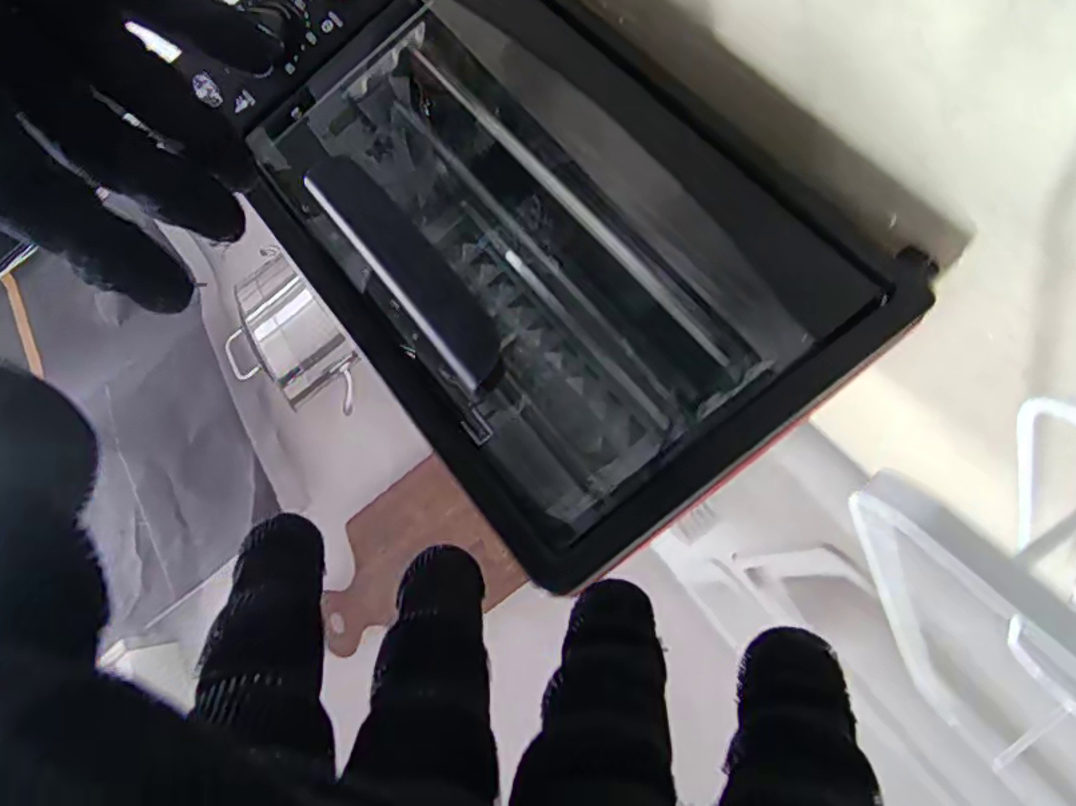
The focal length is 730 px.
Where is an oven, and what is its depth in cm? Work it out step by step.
Position in the image: (594, 287)
Opposite edges: (354, 340), (667, 82)
Span in the image = sqrt((667 - 354)^2 + (340 - 82)^2) = 406 px
Physical span ≈ 17.0 cm
Distance from the camera = focal length * physical span / span in the image = 730 * 17.0 / 406 = 30.6 cm
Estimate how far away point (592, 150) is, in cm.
30.7
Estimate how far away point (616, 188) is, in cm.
30.1
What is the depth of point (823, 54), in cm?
27.2
